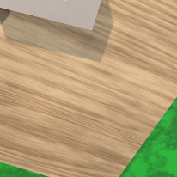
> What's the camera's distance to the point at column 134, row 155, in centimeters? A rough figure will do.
Estimated at 32 centimeters.
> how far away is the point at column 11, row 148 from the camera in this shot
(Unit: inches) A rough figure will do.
12 inches.
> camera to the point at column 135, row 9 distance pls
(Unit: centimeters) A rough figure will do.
24 centimeters or so.
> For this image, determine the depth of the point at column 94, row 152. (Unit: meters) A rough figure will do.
0.31 meters or so.
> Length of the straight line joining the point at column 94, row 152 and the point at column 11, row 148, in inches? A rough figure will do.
Looks like 3 inches.
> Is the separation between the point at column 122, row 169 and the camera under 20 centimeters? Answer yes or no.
no
